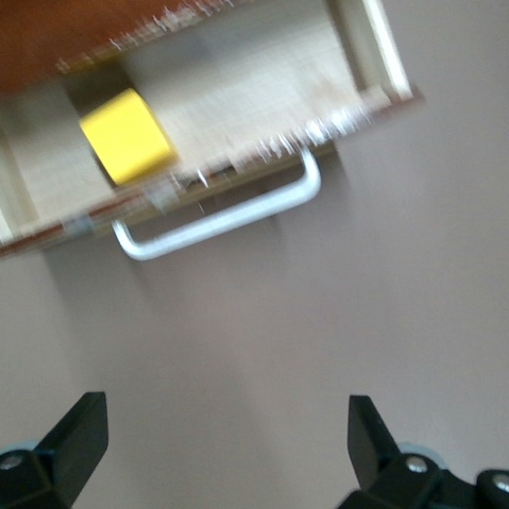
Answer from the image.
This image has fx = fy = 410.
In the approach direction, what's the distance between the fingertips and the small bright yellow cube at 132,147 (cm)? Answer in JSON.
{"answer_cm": 15.7}

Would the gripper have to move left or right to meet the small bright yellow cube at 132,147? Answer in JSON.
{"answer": "left"}

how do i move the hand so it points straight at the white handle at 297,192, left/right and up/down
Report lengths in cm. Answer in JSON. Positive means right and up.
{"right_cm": 4.4, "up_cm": 9.0}

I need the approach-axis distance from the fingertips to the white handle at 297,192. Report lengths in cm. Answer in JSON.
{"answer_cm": 18.5}

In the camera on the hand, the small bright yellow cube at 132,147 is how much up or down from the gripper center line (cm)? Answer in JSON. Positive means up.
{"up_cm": 12.3}

